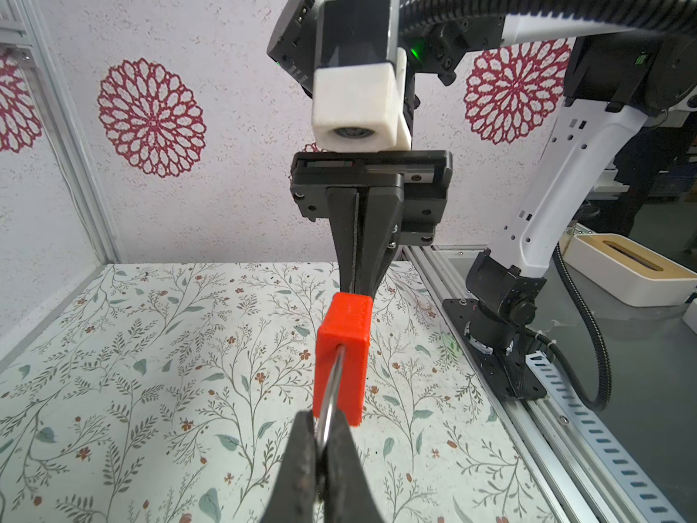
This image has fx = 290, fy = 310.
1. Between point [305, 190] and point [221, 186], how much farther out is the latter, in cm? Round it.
45
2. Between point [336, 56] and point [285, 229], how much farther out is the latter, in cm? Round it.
60
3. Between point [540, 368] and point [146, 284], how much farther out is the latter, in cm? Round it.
8
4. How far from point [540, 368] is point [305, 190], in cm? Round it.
48
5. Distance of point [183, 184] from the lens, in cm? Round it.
62
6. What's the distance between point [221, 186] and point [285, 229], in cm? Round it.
17
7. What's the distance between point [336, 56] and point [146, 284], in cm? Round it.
63
